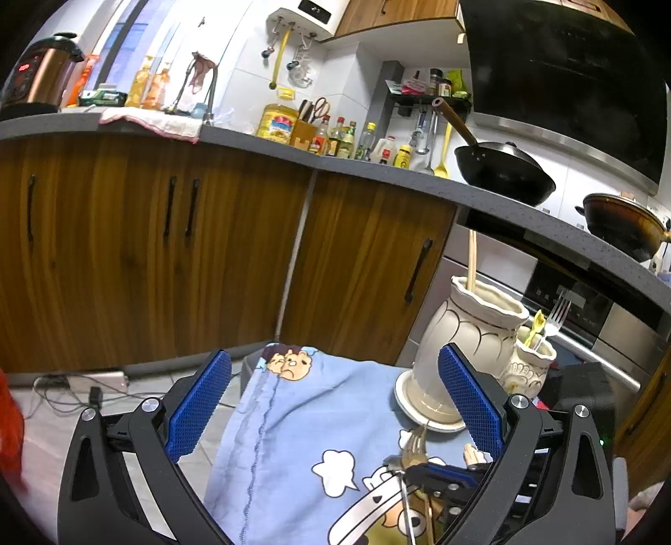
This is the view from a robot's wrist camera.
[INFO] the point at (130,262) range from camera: 49.3 cm
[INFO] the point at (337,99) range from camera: 103.7 cm
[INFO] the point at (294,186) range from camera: 75.8 cm
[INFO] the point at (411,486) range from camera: 15.8 cm
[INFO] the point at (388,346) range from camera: 63.1 cm
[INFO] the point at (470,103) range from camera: 81.1 cm
